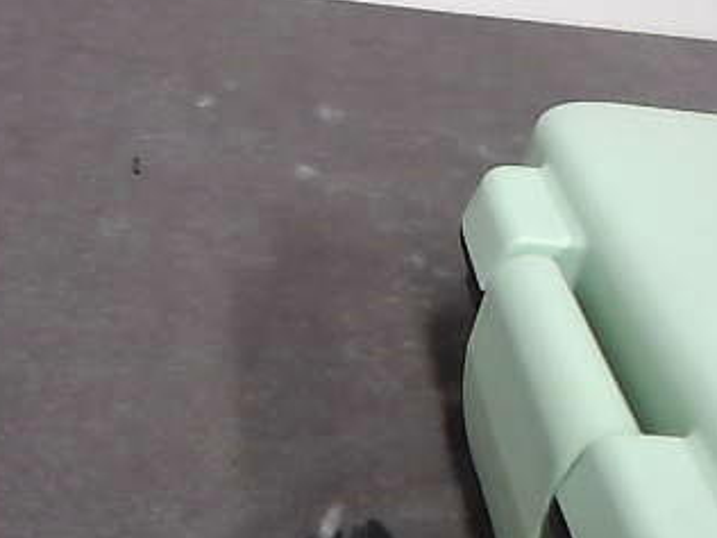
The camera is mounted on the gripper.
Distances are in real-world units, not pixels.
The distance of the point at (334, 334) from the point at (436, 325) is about 4.0 cm.
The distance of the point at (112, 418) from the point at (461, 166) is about 24.9 cm.
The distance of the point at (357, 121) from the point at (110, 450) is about 27.7 cm.
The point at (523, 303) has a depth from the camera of 26.9 cm.
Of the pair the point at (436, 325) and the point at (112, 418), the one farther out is the point at (436, 325).
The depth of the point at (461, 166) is 50.5 cm.
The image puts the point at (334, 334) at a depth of 36.7 cm.
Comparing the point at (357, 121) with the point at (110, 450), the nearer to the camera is the point at (110, 450).
